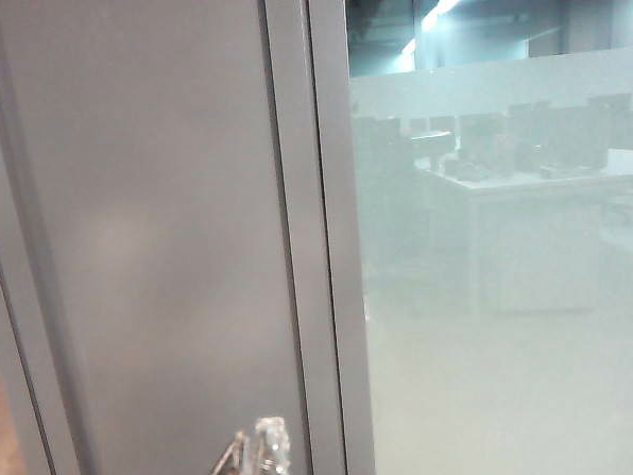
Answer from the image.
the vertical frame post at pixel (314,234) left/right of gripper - right
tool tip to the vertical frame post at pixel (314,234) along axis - 24.4 centimeters
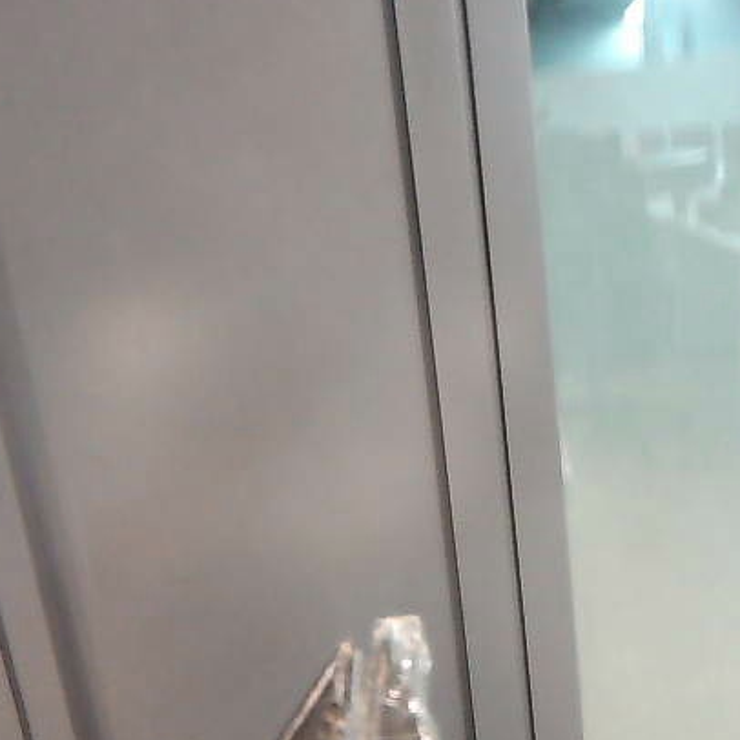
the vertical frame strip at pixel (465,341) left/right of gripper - right
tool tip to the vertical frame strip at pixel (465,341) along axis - 24.0 centimeters
